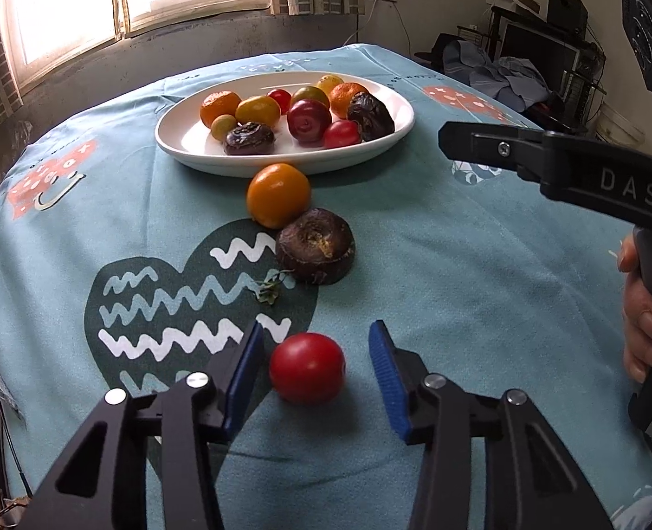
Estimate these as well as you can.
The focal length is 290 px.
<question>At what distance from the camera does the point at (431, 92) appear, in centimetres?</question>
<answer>33.2</answer>
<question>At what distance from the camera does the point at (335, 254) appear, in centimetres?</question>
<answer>14.4</answer>
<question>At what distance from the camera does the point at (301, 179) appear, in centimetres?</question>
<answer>16.3</answer>
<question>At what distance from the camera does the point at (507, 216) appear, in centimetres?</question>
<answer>19.0</answer>
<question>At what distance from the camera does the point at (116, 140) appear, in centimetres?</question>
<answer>25.1</answer>
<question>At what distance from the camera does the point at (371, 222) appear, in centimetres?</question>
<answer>17.9</answer>
